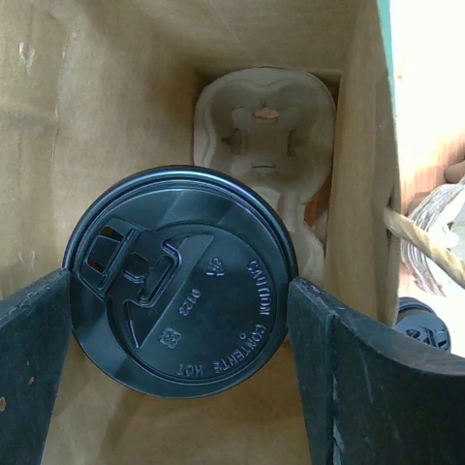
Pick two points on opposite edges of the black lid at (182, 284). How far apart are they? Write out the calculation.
Real size ≈ 8.1 cm
Edges: (166, 166), (199, 396)
Size in the image = √((199 − 166)² + (396 − 166)²) = 232 px
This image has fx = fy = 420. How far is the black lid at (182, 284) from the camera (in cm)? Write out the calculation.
Depth = focal length × real size / size in the image = 420 × 8.1 / 232 = 14.7 cm
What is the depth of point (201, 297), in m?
0.144
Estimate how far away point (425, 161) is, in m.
0.473
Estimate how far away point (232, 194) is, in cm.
13.8
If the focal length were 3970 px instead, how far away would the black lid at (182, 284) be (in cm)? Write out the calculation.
Depth = focal length × real size / size in the image = 3970 × 8.1 / 232 = 138.6 cm
